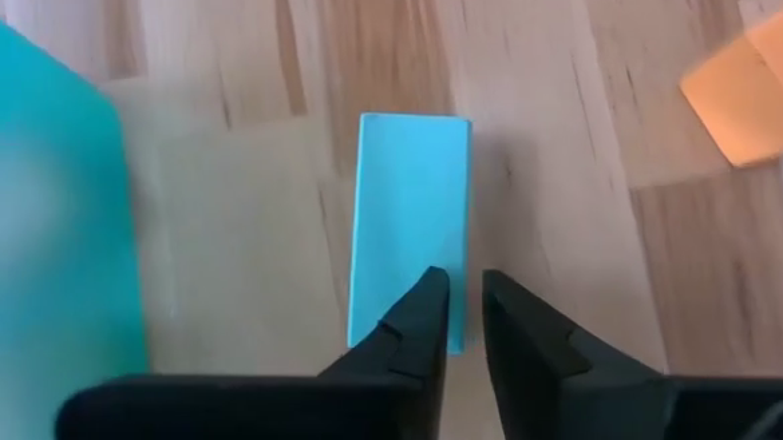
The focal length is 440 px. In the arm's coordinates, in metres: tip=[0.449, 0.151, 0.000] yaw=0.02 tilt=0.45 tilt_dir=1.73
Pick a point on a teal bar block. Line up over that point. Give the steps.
Teal bar block: pixel (408, 220)
Spot straight below the gripper: (470, 288)
Gap right in the image ≈ -0.014 m
Gap up in the image ≈ 0.017 m
Image right, in the arm's axes = (cos(yaw), sin(yaw)) = (cos(0.02), sin(0.02)) = (1.000, 0.020)
Image up, in the arm's axes = (-sin(yaw), cos(yaw)) = (-0.020, 1.000)
Move = gap right × image right + gap up × image up = -0.014 × (1.000, 0.020) + 0.017 × (-0.020, 1.000) = (-0.014, 0.017) m
Target = tip + move = (0.449, 0.151) + (-0.014, 0.017) = (0.435, 0.168) m
Length of the move = √((-0.014)² + 0.017²) = 0.022 m
Lined up to begin with (within 0.02 m)? 0.022 ≥ 0.02, so no
